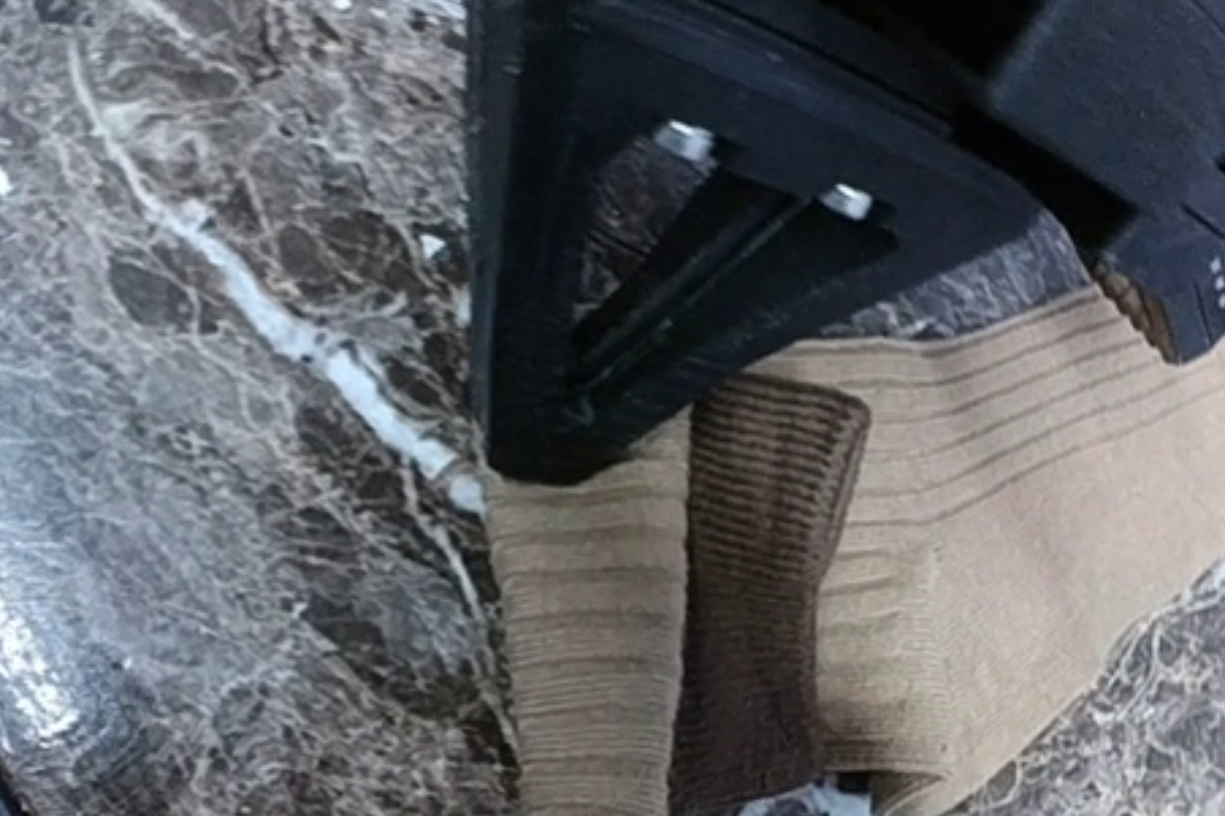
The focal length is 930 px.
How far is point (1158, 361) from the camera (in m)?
0.21
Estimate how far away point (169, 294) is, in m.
0.12
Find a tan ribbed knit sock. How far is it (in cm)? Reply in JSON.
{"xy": [586, 554], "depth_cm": 13.3}
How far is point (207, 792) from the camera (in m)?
0.12
